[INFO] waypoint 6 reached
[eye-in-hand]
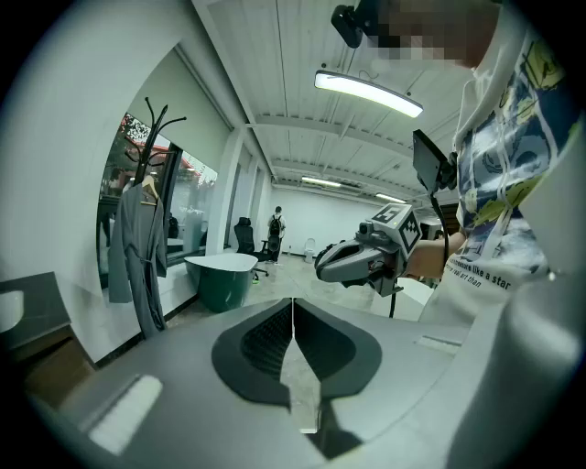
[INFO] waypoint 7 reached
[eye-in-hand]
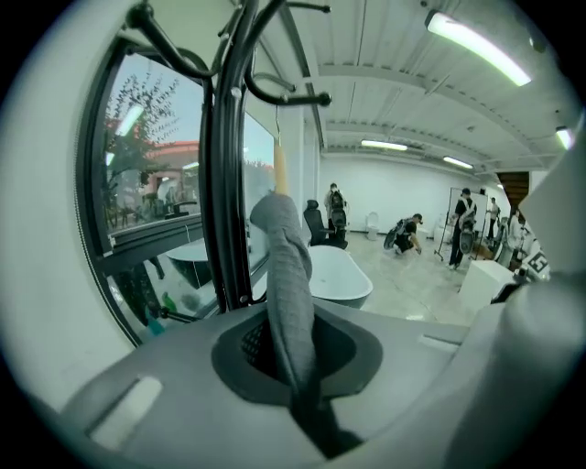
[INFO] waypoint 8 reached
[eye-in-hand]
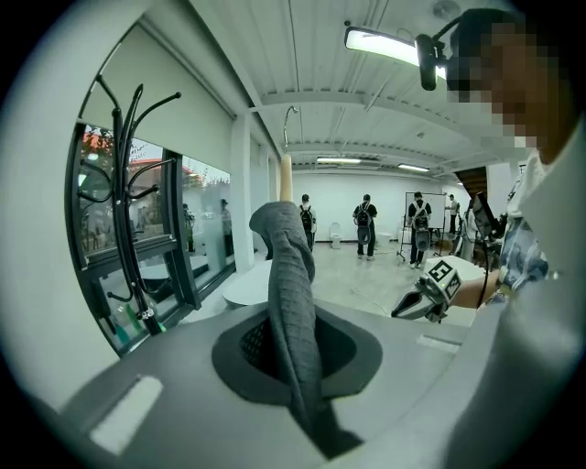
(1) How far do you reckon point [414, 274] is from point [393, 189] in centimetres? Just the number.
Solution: 329
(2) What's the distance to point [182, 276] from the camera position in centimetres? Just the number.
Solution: 95
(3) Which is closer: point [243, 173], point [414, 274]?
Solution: point [243, 173]
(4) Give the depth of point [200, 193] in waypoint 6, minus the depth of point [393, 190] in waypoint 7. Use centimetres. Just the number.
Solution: -197
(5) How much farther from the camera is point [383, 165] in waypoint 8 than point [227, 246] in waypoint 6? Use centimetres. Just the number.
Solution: 102
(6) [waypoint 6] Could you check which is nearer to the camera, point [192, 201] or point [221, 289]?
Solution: point [221, 289]
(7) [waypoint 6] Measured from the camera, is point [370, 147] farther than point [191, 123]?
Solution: yep
